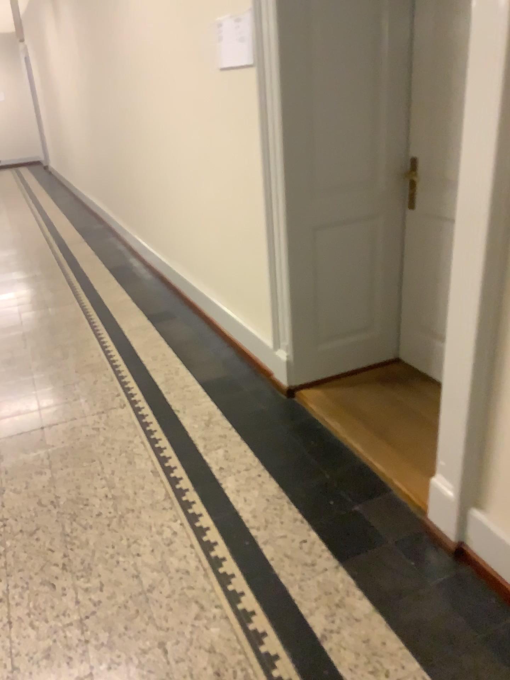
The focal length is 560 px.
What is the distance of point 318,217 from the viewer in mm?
2484

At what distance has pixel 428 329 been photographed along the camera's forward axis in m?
2.77

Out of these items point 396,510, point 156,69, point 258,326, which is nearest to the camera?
point 396,510

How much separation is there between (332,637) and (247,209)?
2036 mm

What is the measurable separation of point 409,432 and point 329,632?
100 centimetres

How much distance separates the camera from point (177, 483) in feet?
7.37

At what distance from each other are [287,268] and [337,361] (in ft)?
1.87

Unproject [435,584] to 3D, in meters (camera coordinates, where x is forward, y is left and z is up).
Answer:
(1.72, -0.56, -0.77)

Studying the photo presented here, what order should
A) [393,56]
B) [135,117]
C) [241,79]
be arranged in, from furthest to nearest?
[135,117] → [241,79] → [393,56]

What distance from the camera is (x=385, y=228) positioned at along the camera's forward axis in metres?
2.67

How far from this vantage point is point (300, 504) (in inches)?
82.1

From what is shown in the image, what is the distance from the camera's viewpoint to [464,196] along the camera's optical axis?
146cm

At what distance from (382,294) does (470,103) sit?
1.50 meters

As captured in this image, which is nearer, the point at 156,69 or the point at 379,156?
the point at 379,156

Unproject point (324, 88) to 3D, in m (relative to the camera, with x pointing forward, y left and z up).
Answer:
(2.28, -0.29, 1.00)

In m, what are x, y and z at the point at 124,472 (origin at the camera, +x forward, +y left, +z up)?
(2.33, 0.54, -0.58)

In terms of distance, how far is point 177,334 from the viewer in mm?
3619

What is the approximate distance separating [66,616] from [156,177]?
135 inches

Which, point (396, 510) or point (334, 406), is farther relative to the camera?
point (334, 406)

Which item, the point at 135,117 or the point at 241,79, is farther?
the point at 135,117

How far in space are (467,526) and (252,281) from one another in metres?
1.70

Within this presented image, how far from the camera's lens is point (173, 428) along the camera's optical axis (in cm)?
261

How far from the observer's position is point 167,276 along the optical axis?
4.90 metres
